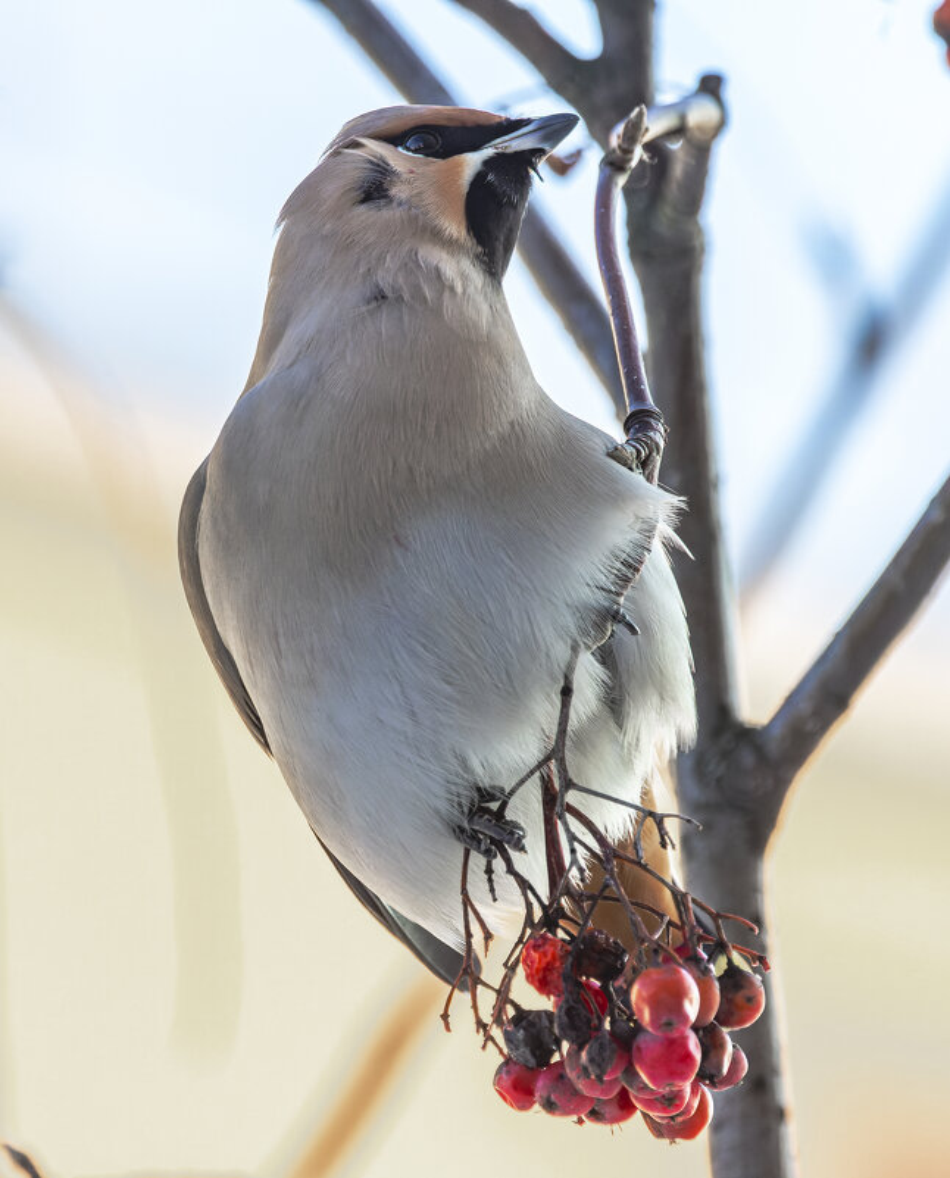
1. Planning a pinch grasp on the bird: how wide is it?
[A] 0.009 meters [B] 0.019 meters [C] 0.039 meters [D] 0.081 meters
D
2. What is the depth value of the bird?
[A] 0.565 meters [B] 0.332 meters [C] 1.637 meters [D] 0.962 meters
B
